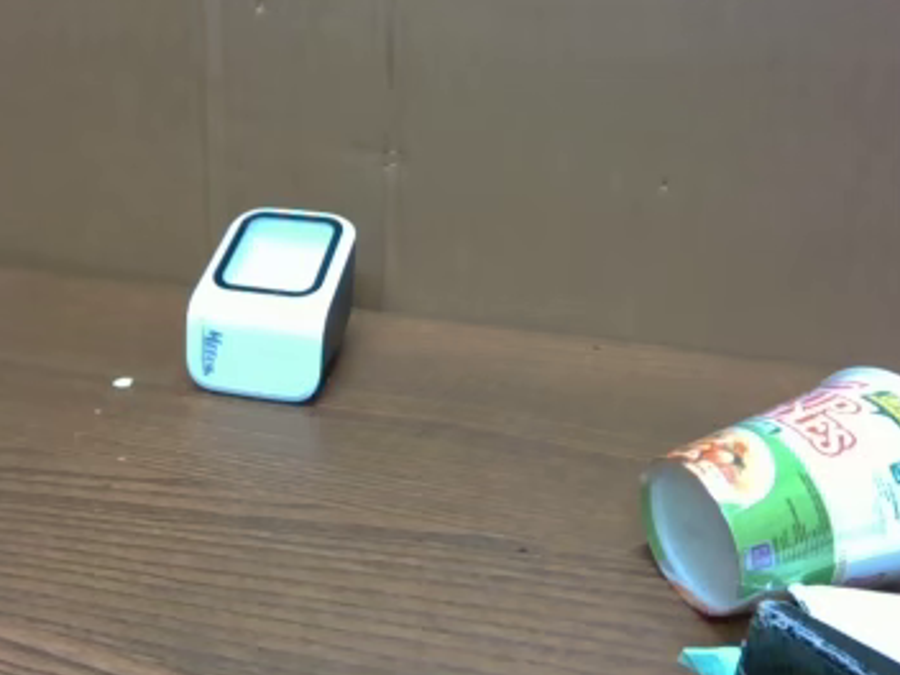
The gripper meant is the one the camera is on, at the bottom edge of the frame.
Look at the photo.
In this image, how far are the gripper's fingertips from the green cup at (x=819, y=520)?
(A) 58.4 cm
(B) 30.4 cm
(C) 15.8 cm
B
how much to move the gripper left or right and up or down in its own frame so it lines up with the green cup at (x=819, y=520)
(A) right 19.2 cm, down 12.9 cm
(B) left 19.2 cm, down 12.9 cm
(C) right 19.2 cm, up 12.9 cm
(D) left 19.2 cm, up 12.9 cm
A
